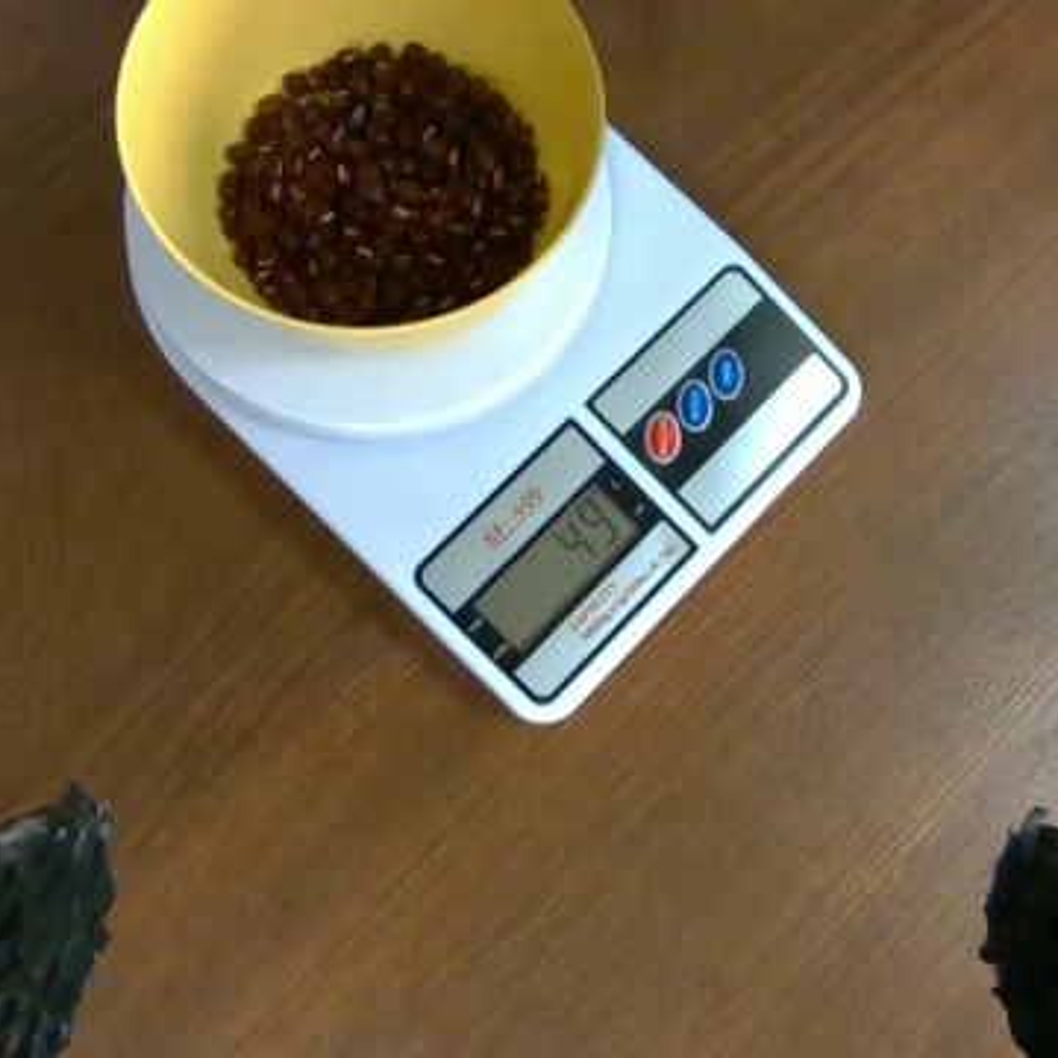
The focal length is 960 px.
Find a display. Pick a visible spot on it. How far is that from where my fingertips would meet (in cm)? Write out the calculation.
Where the fingertips would meet: pixel (556, 869), depth ≈ 9.5 cm
Display: pixel (586, 539), depth ≈ 28.7 cm
Ahead = object depth − fingertip depth = 28.7 − 9.5 = 19.2 cm
Right of the fingertips ≈ 0.7 cm
Down from the fingertips ≈ -3.1 cm
Straight-line distance = √(ahead² + right² + down²) = √(19.2² + 0.7² + (-3.1)²) = 19.5 cm
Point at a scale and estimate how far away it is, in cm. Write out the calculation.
Position in the image: (542, 465)
Opposite edges: (305, 501), (646, 160)
Size in the image = √((646 − 305)² + (501 − 160)²) = 482 px
Real size ≈ 15.1 cm
Distance = focal length × real size / size in the image = 960 × 15.1 / 482 = 30.1 cm
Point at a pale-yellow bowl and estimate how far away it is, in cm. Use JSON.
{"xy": [216, 48], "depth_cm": 25.4}
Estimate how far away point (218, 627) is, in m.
0.293
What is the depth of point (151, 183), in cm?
23.4
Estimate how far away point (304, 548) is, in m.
0.300
